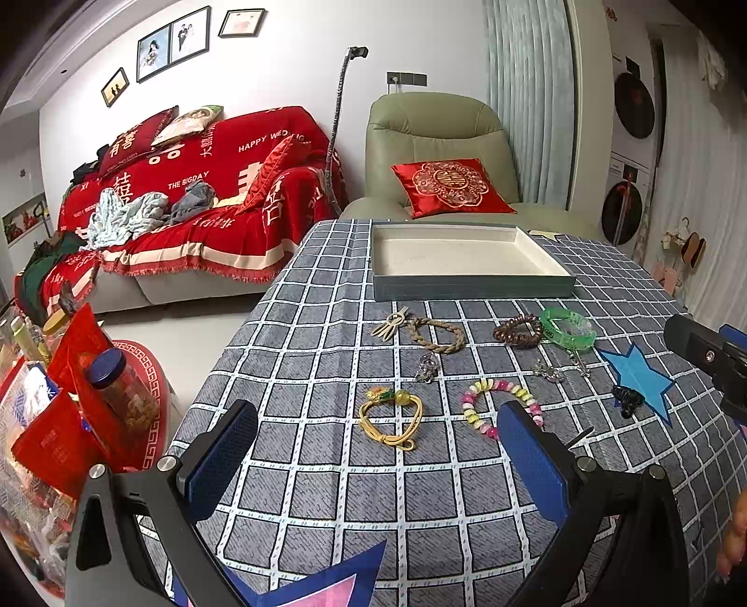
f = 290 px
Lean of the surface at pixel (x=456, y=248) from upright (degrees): 90°
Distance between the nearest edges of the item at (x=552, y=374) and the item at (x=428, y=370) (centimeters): 9.7 cm
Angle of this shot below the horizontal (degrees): 34°
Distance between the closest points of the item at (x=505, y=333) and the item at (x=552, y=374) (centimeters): 2.2 cm
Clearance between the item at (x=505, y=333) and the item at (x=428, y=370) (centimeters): 7.0 cm
